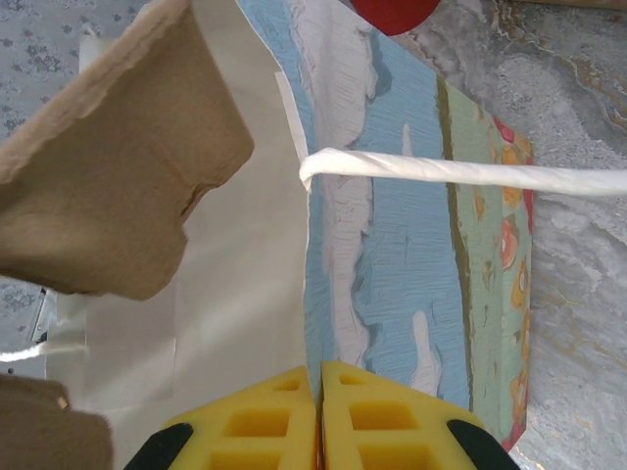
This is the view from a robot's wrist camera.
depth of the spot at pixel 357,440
Roughly 59 millimetres.
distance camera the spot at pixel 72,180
The depth is 74 millimetres.
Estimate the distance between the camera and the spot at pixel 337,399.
Looks like 71 millimetres.
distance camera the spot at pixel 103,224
Its depth is about 85 millimetres.
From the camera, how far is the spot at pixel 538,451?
Looks like 291 millimetres.
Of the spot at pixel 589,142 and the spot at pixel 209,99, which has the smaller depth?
It looks like the spot at pixel 209,99 is nearer.
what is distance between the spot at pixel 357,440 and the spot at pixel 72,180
It comes to 70 millimetres.
